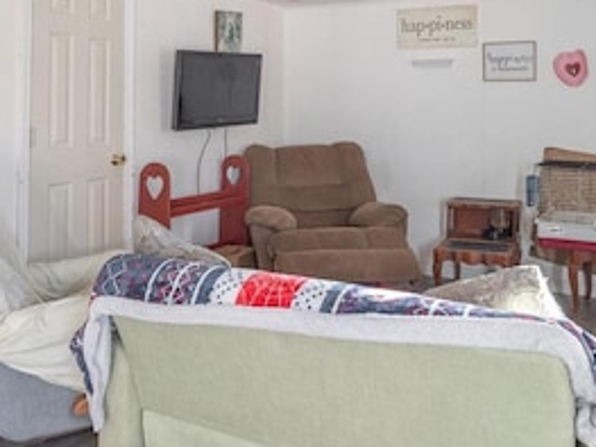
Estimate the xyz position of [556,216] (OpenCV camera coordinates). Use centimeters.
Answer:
(166, -6, 391)

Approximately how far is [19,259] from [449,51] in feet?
11.0

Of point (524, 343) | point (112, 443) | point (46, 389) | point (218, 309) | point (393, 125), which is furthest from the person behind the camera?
point (393, 125)

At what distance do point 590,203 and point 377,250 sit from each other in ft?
4.56

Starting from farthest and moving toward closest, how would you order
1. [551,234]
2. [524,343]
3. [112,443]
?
[551,234], [112,443], [524,343]

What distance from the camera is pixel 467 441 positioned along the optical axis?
1.49m

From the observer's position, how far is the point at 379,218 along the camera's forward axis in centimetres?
436

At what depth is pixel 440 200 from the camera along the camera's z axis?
4.85 m

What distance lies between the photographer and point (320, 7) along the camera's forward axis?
5.11 m

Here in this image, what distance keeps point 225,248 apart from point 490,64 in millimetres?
2345

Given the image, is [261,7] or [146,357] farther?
[261,7]

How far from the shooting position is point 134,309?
1.82 metres

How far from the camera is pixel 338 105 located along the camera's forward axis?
5.17m

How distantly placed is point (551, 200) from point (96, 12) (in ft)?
9.99

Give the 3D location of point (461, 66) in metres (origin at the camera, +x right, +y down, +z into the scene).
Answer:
(1.26, -1.21, 4.60)

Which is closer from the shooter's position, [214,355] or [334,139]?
[214,355]

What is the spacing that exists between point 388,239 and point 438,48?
1650 mm

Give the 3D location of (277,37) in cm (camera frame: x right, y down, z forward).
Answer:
(-16, -161, 523)

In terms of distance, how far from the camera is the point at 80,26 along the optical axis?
3508 mm

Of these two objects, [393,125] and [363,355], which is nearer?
[363,355]

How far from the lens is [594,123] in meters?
4.18

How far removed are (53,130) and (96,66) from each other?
477 mm

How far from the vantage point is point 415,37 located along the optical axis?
4748mm
